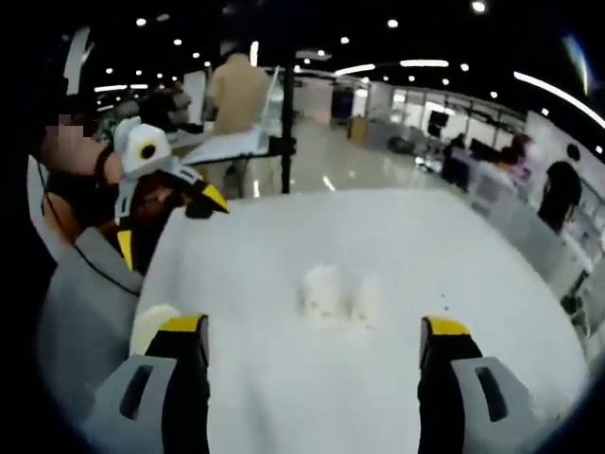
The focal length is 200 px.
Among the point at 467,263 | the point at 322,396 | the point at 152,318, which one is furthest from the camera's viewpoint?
the point at 467,263

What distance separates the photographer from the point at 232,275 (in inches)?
13.92

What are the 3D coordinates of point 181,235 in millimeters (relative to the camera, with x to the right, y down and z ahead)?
(-336, 12, 430)

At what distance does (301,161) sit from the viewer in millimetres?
3555

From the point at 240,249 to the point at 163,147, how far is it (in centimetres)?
27.0

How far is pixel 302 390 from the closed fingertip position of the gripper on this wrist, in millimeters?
175

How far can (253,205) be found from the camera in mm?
567

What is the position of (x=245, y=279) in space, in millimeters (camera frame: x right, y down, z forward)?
(-126, 91, 351)

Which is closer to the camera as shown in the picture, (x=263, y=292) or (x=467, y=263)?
(x=263, y=292)

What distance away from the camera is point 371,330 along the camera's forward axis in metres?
0.287

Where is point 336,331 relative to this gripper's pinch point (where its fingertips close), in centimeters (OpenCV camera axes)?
(2.4, 10.2, 15.6)

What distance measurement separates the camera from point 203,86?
389.0 centimetres

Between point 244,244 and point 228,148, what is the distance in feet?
1.121

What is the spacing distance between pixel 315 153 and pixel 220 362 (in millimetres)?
4168

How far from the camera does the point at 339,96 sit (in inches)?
179.24

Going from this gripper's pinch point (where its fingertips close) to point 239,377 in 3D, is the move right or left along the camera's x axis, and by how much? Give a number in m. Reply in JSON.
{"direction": "left", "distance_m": 0.112}

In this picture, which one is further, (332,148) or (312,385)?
(332,148)

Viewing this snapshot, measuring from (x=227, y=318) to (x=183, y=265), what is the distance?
0.168 meters

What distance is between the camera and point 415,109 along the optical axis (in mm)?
4024

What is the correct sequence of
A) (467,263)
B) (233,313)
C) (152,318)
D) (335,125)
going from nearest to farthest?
(152,318) → (233,313) → (467,263) → (335,125)

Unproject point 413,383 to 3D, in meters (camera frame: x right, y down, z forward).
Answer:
(0.149, 0.228, 0.205)

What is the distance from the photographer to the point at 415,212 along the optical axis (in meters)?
0.633

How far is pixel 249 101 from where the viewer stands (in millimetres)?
1137

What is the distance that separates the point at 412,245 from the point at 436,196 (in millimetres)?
480

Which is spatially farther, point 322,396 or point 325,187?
point 325,187

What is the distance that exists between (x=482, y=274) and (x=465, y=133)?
5.173 m

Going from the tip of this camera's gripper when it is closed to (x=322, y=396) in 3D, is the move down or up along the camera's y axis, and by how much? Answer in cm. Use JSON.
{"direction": "down", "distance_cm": 16.4}
